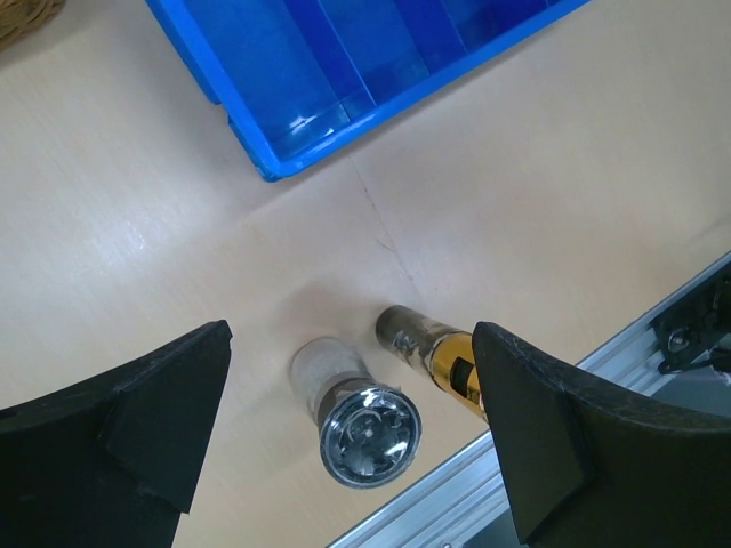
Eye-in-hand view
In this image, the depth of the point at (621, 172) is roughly 0.455 m.
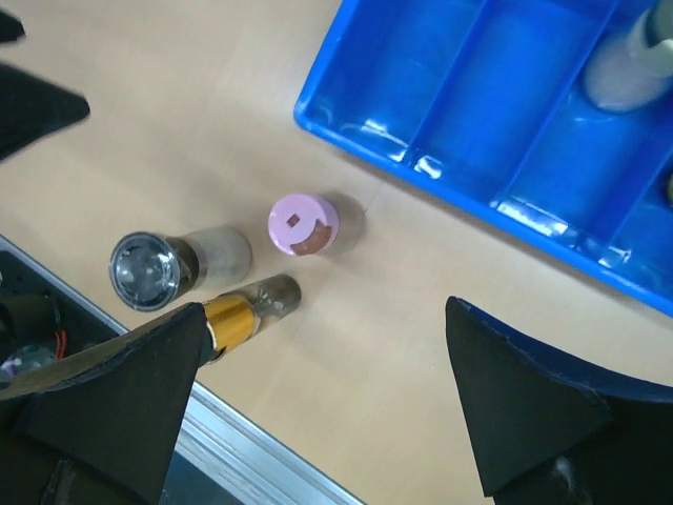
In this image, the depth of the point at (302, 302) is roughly 0.426 m.
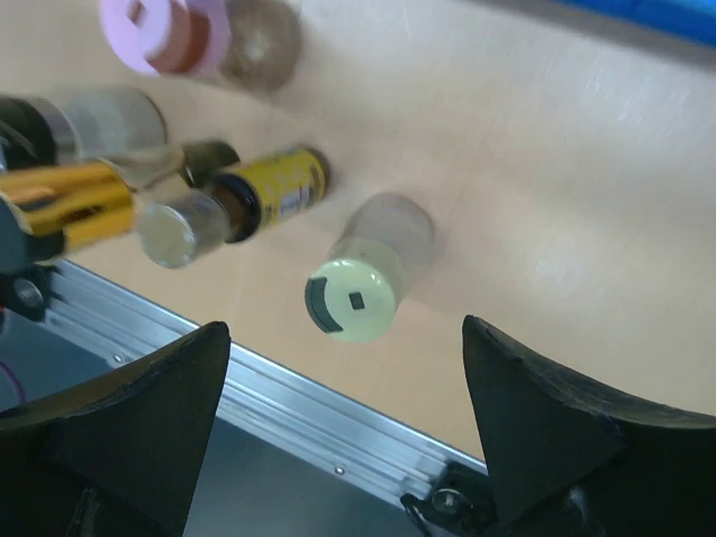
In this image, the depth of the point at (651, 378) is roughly 0.303 m.
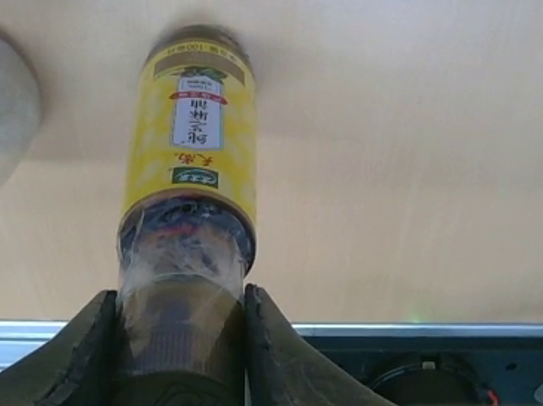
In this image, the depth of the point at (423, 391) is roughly 0.325 m.
